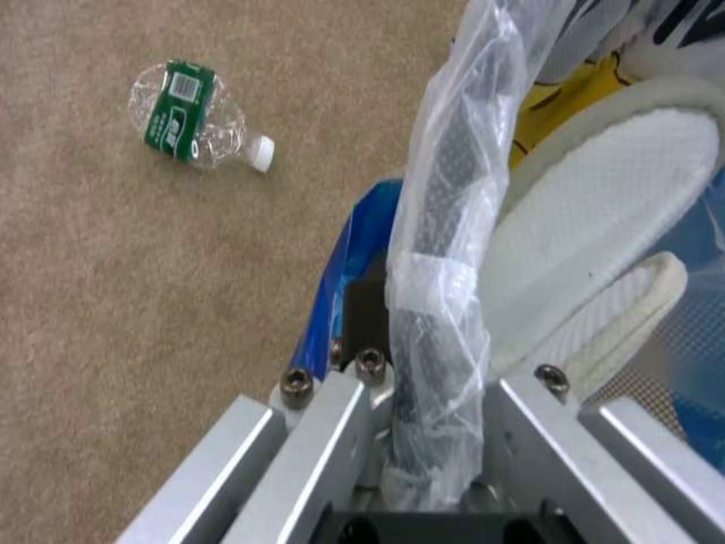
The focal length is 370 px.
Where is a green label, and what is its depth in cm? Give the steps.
Location: (177, 118)
Edge pixels: (155, 103), (204, 116)
Apparent size = √((204 − 155)² + (116 − 103)²) = 51 px
Real size ≈ 5.6 cm
Distance = focal length × real size ÷ apparent size = 370 × 5.6 ÷ 51 = 40.6 cm
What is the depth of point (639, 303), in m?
0.152
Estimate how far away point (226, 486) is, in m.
0.066
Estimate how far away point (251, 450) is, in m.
0.073
